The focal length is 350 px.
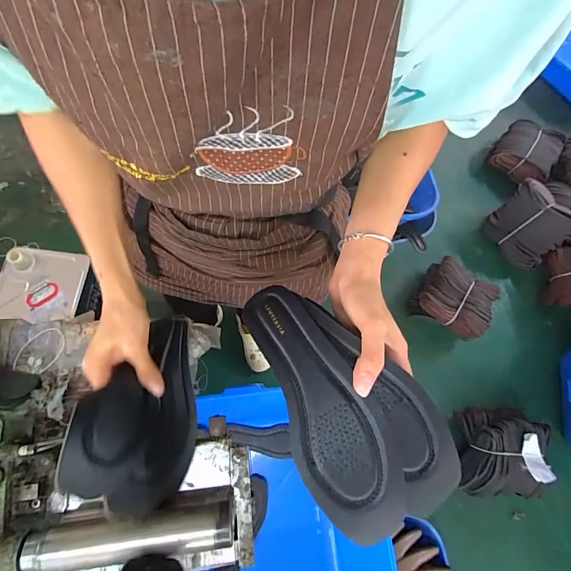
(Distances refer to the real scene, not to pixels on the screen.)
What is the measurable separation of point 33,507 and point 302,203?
39.9 centimetres

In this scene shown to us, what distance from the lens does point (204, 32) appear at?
0.142 metres

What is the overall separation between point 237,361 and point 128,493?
1.011m

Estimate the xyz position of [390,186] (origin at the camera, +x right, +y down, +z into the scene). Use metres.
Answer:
(0.097, -0.092, 0.325)

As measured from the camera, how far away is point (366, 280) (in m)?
0.308

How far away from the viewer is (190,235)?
41.2 cm

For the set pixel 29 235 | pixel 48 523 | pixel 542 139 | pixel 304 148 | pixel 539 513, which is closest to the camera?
pixel 304 148

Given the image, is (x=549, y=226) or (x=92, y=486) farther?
(x=549, y=226)

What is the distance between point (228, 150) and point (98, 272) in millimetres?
192

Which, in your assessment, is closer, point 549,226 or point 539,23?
point 539,23

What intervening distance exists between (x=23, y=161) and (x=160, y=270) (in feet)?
4.620

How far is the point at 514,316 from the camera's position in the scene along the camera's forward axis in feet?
4.659

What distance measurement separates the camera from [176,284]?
58.0 cm

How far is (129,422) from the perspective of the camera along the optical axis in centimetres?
31.6

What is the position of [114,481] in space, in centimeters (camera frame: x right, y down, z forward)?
(-14.2, 16.3, 27.9)

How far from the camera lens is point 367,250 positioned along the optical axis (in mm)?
325

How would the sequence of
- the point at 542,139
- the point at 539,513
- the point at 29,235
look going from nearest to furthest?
the point at 539,513 < the point at 29,235 < the point at 542,139

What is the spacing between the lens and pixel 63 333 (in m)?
0.587

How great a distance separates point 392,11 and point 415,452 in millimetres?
281

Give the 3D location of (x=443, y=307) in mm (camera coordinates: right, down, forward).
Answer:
(586, 81, 1301)

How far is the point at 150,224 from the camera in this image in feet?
1.440

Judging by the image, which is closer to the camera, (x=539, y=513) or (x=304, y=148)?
(x=304, y=148)

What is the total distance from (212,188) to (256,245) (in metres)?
0.080
